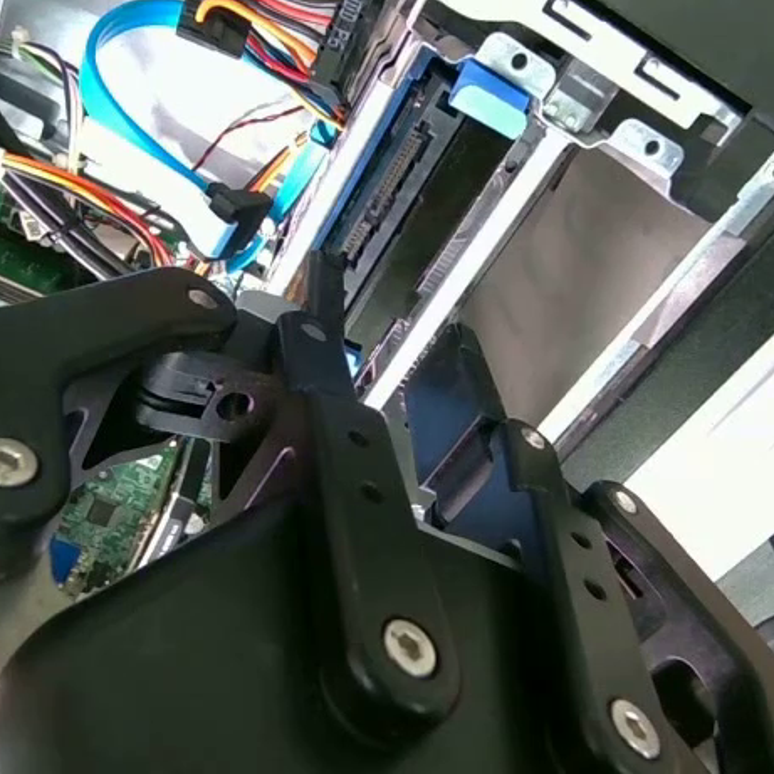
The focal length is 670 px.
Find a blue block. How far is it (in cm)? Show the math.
Position in the image: (481, 94)
Endpoints: (457, 80), (525, 119)
Apparent span = √((525 − 457)² + (119 − 80)²) = 78 px
True span ≈ 1.6 cm
Distance = focal length × true span ÷ apparent span = 670 × 1.6 ÷ 78 = 13.7 cm
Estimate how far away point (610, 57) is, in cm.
12.6
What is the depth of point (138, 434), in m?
0.110
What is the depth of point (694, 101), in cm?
13.0
